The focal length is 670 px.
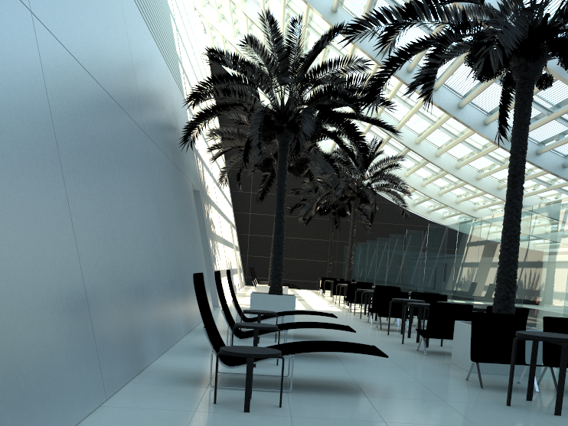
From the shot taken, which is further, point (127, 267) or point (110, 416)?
point (127, 267)

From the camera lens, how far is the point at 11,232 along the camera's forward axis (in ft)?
14.5

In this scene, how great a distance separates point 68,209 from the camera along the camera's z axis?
5.81 m

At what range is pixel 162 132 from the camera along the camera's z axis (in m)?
13.2

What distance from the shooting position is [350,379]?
7.69 metres

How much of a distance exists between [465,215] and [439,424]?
32384mm

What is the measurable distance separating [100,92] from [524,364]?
5.79m

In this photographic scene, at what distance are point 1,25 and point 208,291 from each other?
11961mm

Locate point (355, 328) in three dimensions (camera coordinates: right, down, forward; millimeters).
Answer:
(1615, 2579, 14864)

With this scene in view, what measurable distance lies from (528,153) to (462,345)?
13.6 m

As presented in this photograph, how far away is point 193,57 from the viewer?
1044 inches

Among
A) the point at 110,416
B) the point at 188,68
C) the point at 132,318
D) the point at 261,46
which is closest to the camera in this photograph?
the point at 110,416

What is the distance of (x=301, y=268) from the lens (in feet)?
131

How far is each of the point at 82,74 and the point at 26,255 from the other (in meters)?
3.29

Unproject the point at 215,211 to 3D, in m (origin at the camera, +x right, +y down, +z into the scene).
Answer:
(-2.43, -0.02, 24.24)

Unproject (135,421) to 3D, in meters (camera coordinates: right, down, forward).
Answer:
(-1.17, 1.61, 5.06)

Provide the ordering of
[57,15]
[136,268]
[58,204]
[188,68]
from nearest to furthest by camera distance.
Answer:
[58,204], [57,15], [136,268], [188,68]

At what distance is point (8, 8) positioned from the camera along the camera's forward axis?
5.39 m

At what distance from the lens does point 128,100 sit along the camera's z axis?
10.0 m

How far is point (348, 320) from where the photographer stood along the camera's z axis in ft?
56.8

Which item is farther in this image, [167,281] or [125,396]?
[167,281]

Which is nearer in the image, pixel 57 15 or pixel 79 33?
pixel 57 15

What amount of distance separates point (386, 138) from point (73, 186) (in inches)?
966
